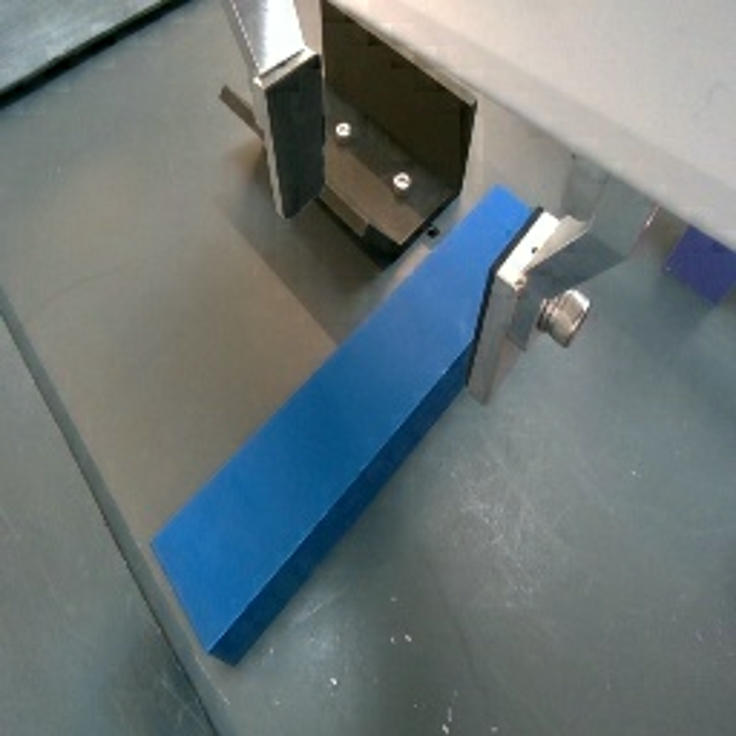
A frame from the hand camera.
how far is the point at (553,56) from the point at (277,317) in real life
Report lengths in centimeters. 19.0
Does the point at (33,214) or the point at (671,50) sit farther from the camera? point at (33,214)
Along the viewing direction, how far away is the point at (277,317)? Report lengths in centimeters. 23.8
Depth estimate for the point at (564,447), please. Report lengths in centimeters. 20.8
